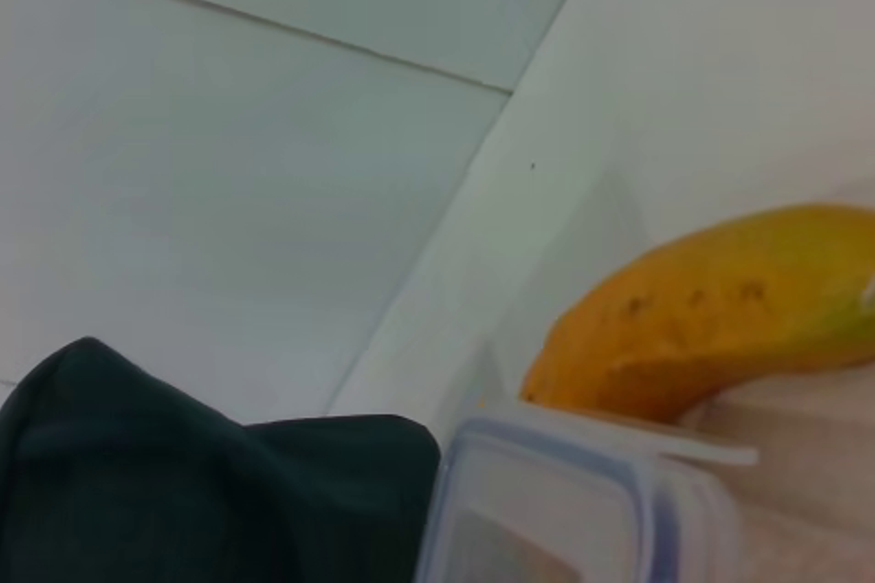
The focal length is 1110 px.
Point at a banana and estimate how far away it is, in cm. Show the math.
Position in the image: (738, 310)
Edges: (707, 229), (753, 378)
Apparent span = sqrt((753 - 707)^2 + (378 - 229)^2) = 156 px
Physical span ≈ 3.6 cm
Distance from the camera = focal length * physical span / apparent span = 1110 * 3.6 / 156 = 25.6 cm
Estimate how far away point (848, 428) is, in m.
0.25
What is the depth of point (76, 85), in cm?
57.7
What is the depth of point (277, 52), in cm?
55.7
